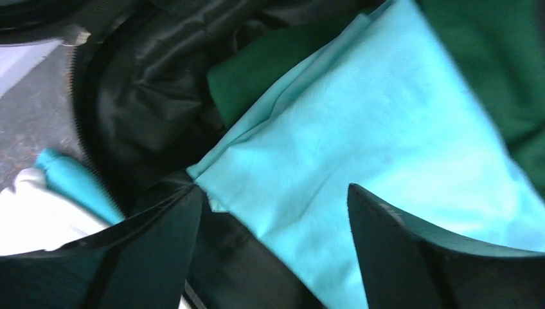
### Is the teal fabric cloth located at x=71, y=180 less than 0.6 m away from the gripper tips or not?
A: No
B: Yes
B

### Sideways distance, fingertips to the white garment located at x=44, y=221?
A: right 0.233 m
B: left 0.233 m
B

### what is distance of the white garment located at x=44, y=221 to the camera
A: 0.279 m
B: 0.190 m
A

